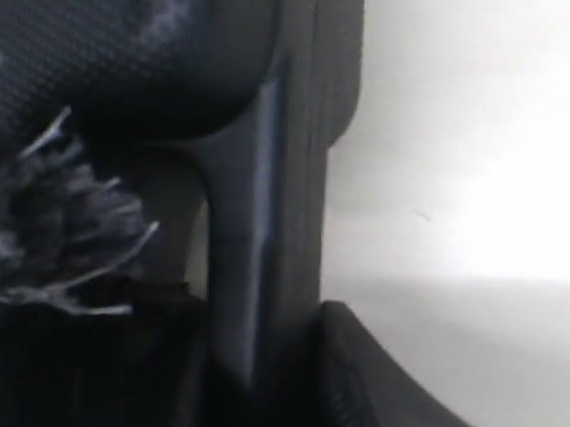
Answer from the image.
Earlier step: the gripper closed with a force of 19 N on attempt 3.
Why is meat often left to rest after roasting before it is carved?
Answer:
Resting helps the meat keep more of its juices when it is cut.
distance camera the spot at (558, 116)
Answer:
Approximately 155 mm
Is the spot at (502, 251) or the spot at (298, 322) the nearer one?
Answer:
The spot at (298, 322)
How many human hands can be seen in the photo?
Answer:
None
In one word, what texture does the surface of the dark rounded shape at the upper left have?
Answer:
Mesh
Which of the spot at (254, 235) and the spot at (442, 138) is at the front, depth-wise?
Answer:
The spot at (254, 235)
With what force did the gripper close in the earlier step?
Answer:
The gripper closed with a force of 19 N.
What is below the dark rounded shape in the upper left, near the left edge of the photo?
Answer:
A clump of wispy grey strands is below the dark rounded shape.
